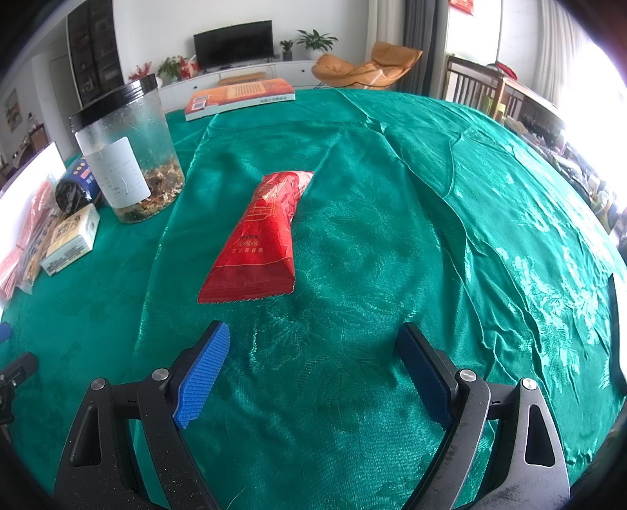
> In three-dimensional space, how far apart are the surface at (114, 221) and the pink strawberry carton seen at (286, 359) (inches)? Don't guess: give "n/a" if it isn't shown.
n/a
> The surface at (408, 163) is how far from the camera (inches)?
8.5 inches
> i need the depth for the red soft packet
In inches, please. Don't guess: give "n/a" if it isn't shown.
4.3 inches
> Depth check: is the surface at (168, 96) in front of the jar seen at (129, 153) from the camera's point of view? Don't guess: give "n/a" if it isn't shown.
no
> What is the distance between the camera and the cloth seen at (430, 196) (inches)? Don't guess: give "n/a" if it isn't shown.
6.9 inches
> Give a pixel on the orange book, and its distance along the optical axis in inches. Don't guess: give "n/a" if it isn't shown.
(239, 96), 13.8 inches
